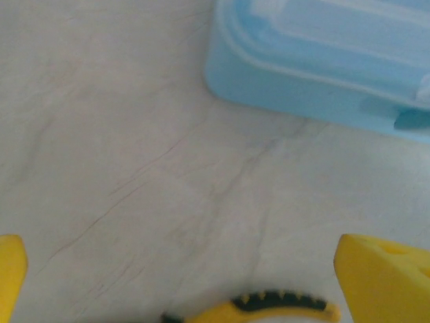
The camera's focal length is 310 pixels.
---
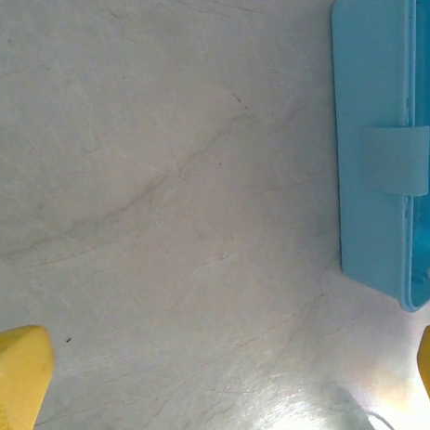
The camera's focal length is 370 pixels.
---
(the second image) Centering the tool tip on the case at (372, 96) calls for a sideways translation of 103mm to the right.
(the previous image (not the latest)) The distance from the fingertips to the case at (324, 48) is 97mm.
